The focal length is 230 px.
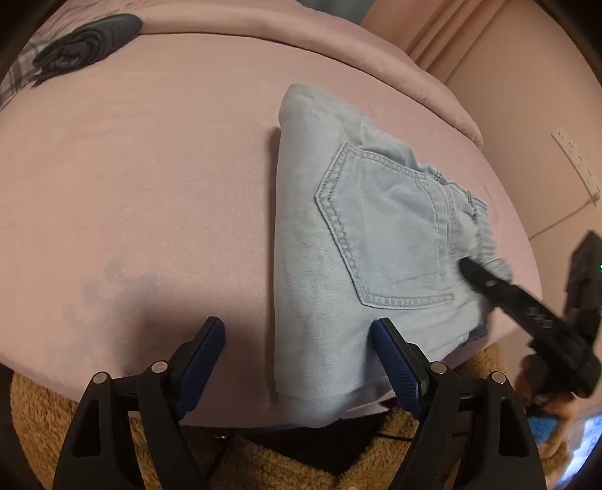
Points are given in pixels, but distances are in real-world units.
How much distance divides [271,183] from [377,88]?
44.2cm

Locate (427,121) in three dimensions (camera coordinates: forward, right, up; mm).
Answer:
(432, 292, 314)

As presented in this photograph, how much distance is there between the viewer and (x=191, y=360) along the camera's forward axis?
0.071m

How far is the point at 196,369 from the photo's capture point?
71 millimetres

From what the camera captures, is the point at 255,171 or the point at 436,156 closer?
the point at 255,171

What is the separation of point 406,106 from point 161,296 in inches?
22.37

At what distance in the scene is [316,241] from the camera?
10.5cm

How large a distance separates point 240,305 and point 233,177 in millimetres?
80

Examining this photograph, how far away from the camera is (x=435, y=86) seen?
51.8 cm

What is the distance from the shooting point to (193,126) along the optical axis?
0.147 metres

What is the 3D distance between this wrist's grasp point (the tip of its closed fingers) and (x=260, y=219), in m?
0.060

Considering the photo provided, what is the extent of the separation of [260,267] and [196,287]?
0.035 meters

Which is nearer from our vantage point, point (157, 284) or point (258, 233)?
point (157, 284)

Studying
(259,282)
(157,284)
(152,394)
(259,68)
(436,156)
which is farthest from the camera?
(436,156)

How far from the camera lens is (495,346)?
20.7 centimetres

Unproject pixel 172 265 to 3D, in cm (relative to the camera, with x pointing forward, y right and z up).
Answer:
(10.0, -6.3, -0.5)

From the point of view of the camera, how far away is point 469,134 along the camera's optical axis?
0.628 m

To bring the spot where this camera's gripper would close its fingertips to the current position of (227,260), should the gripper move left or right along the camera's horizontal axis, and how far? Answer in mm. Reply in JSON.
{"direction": "left", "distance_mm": 38}

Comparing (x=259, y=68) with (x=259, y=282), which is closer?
(x=259, y=282)

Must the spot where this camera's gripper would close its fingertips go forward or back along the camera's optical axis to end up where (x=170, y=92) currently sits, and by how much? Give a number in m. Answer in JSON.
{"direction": "forward", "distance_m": 0.030}

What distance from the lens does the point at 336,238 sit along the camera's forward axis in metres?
0.110

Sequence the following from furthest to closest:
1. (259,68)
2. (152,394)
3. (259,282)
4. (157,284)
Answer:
(259,68) > (259,282) > (157,284) > (152,394)

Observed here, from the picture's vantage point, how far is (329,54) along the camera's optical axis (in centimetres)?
41.1

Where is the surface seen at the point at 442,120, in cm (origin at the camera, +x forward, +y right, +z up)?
(55.7, 44.0, 42.5)

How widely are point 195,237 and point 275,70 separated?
29.6cm

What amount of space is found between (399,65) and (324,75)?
1.128 ft

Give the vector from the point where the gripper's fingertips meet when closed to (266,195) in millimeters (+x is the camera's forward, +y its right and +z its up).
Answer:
(11, -22, 72)
